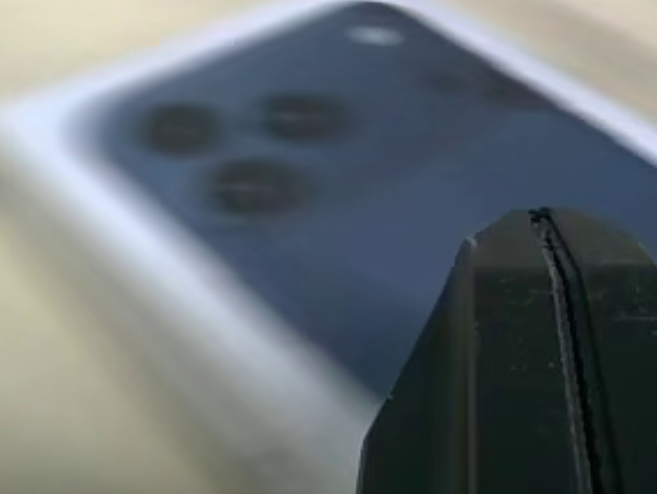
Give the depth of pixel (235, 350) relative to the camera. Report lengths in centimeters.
~14.3 centimeters.

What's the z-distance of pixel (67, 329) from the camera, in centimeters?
~15.5 centimeters.

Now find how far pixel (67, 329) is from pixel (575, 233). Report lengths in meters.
~0.099 meters.

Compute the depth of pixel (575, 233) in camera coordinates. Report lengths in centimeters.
~8.1 centimeters.

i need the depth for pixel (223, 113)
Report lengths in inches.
~6.7 inches.

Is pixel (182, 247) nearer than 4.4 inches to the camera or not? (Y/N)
N.

